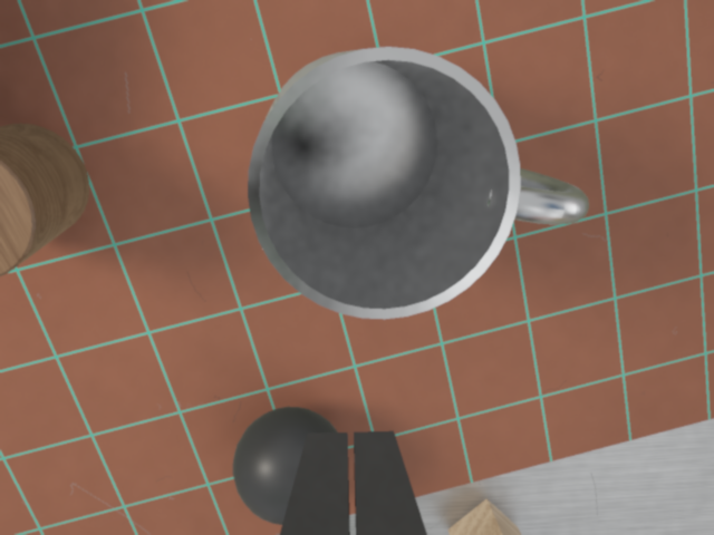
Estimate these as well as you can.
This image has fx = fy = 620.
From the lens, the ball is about 24.4 cm away.
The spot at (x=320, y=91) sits 16.7 cm from the gripper's fingertips.
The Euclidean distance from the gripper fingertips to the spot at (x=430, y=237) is 11.9 cm.
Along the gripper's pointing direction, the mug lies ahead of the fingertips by 16.0 cm.
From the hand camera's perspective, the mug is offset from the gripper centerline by 1.8 cm up.
